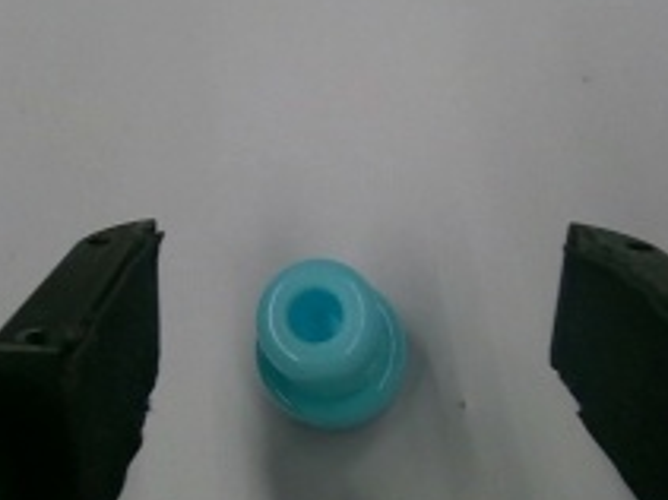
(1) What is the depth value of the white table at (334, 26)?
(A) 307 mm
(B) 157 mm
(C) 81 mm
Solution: (B)
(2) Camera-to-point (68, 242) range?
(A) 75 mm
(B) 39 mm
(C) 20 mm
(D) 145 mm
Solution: (D)
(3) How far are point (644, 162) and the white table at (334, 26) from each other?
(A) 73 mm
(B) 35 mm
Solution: (A)
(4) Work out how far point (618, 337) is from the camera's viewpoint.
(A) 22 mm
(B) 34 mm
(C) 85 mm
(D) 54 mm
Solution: (C)
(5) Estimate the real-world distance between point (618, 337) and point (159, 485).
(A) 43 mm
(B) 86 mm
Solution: (B)
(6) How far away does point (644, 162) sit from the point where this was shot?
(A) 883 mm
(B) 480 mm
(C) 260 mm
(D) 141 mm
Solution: (D)
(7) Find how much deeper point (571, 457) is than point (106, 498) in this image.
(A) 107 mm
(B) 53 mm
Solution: (B)
